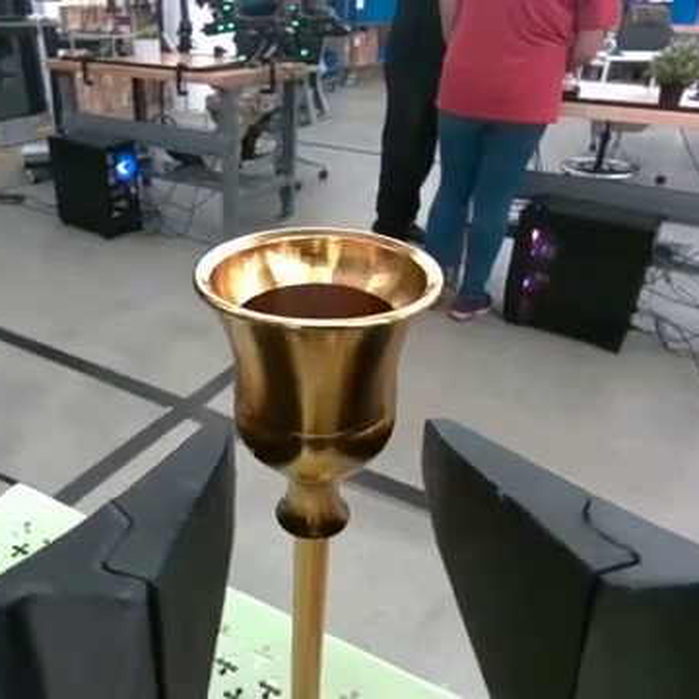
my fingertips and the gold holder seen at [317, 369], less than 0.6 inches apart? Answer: no
